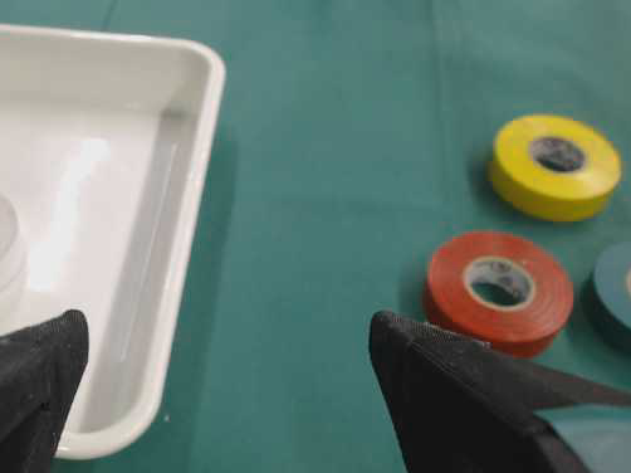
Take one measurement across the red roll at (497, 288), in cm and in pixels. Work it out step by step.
Physical size: about 7.3 cm
Opposite edges: (431, 262), (567, 316)
Apparent size = sqrt((567 - 431)^2 + (316 - 262)^2) = 146 px
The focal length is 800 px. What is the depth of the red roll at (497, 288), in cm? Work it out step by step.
Distance from the camera = focal length * physical size / apparent size = 800 * 7.3 / 146 = 40.0 cm
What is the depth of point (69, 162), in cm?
49.5
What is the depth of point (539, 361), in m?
0.41
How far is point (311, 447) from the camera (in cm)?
37.7
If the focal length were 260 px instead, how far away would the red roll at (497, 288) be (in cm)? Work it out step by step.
Distance from the camera = focal length * physical size / apparent size = 260 * 7.3 / 146 = 13.0 cm
